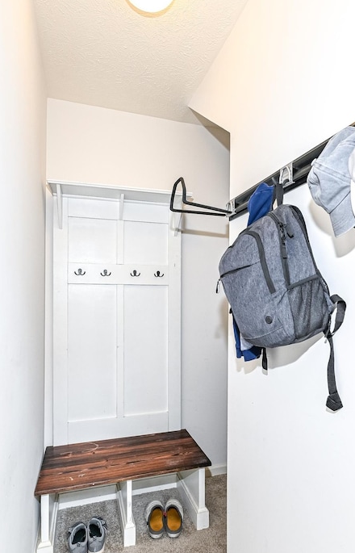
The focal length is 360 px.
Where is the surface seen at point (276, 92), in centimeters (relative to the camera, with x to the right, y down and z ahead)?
(36, -66, 132)

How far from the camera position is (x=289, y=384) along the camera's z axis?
122 centimetres

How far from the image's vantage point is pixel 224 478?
100 inches

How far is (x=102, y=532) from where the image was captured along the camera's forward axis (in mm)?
1898

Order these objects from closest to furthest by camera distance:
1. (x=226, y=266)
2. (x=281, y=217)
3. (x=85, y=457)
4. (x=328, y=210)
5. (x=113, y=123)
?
(x=328, y=210) < (x=281, y=217) < (x=226, y=266) < (x=85, y=457) < (x=113, y=123)

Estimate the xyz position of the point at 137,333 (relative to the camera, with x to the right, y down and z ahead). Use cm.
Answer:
(-27, 40, 252)

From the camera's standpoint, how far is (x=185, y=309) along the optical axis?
2631mm

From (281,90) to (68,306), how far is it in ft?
5.82

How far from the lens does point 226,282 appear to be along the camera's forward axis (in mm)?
1262

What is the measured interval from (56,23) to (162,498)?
107 inches

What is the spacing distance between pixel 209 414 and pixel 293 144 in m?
2.05

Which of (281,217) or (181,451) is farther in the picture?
(181,451)

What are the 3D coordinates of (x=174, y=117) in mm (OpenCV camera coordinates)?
(-11, -1095, 2571)

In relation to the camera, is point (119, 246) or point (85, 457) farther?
point (119, 246)

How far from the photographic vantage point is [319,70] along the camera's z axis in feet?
3.54

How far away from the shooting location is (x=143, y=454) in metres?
2.12

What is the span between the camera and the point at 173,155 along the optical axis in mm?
2605

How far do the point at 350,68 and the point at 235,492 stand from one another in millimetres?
1642

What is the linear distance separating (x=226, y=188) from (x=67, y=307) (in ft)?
4.66

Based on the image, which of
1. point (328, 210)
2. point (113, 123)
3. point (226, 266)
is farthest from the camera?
point (113, 123)

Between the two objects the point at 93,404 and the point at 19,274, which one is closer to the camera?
the point at 19,274

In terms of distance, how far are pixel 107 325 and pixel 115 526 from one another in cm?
119

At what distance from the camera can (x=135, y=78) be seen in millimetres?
2132
